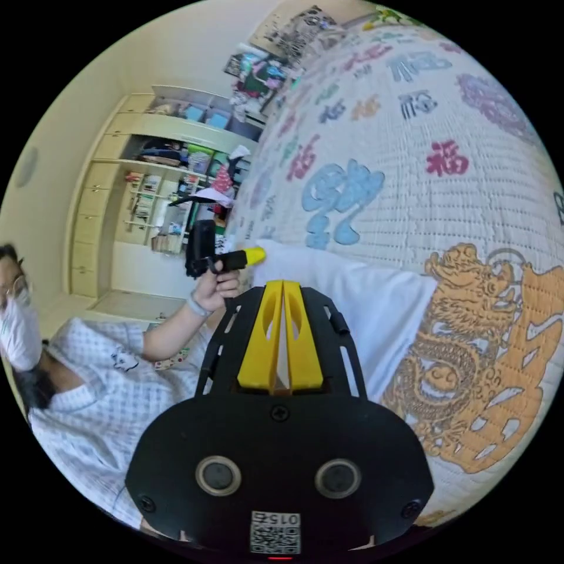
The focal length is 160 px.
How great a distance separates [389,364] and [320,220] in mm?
186

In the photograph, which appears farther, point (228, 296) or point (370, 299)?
point (228, 296)

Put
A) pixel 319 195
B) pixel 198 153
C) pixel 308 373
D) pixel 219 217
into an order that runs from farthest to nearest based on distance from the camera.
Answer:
pixel 219 217
pixel 198 153
pixel 319 195
pixel 308 373

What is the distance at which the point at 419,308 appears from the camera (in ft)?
0.318

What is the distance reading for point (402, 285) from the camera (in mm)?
110

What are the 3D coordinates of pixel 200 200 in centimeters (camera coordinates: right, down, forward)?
(-67.2, -70.1, 114.3)

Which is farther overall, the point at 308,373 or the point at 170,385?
the point at 170,385

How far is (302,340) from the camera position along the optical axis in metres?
0.075

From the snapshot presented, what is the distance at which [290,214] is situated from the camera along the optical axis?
278 mm

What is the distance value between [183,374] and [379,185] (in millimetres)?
476

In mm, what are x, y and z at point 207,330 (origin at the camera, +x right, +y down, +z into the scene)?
(-255, 148, 509)

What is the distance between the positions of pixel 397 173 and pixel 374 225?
6.3 cm

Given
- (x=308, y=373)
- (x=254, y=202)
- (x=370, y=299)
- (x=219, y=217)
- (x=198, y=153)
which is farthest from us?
(x=219, y=217)

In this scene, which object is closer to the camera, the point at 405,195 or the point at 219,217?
the point at 405,195

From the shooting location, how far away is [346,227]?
170 mm

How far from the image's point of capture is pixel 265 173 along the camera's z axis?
0.468 metres

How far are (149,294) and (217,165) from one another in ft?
7.550

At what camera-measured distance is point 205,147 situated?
5.286 feet

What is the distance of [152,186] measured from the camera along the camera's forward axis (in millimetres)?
1740

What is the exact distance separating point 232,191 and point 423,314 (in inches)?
55.59

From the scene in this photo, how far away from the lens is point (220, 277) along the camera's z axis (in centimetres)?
28.6

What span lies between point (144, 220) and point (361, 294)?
295.3cm

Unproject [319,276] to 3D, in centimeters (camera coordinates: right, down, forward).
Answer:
(4.2, -1.1, 18.8)
